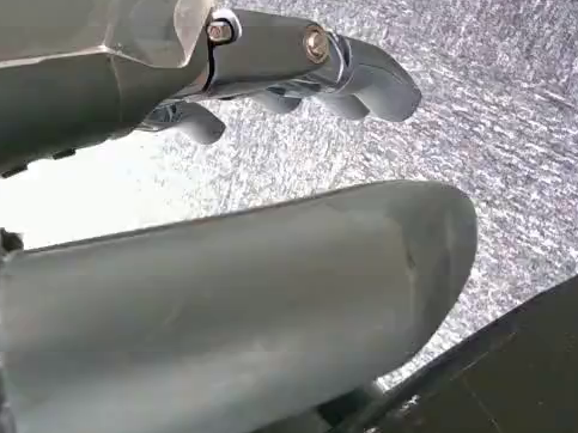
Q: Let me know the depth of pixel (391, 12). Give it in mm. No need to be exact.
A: 743
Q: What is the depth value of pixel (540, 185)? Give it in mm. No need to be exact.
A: 596
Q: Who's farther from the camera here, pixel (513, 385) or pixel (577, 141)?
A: pixel (577, 141)
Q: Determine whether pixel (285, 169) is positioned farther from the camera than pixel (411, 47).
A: yep
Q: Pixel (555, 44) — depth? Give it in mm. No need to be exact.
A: 589
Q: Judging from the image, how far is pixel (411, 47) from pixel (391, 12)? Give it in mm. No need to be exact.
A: 64
